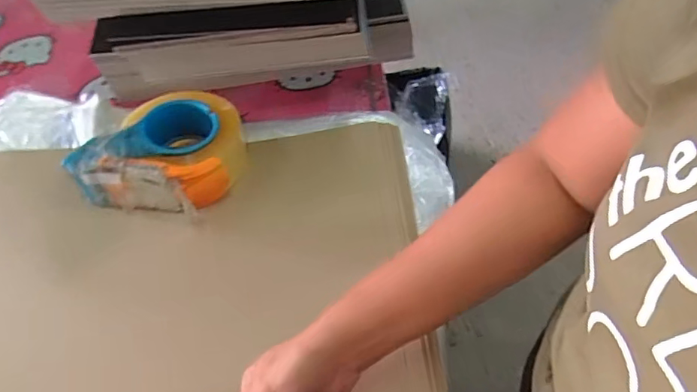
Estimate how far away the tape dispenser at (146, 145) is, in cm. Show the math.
Endpoints: (64, 159), (245, 159)
Real size: about 19.4 cm
Size in the image = 245 - 64 = 181 px
Focal length: about 510 px
Distance from the camera = focal length * real size / size in the image = 510 * 19.4 / 181 = 54.7 cm
